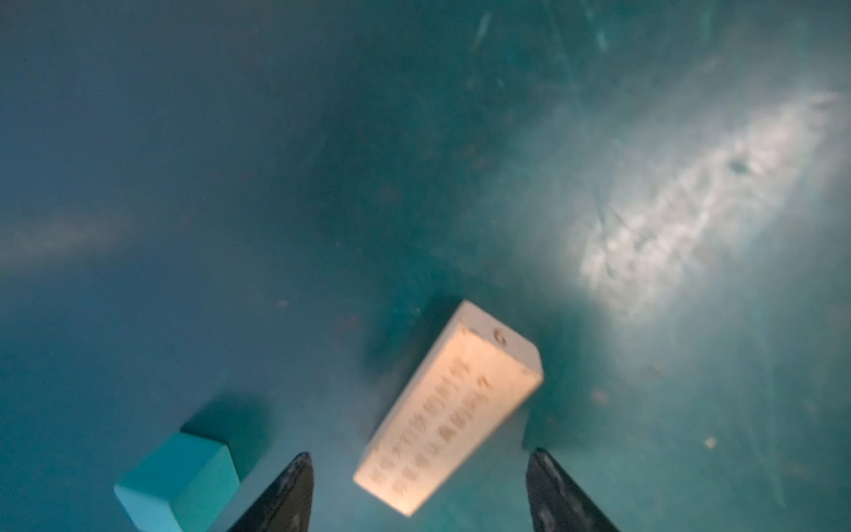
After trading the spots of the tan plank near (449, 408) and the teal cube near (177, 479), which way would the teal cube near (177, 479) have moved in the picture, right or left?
right

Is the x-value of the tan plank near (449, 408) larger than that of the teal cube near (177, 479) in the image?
yes

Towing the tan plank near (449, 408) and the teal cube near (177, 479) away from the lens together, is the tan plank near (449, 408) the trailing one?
yes

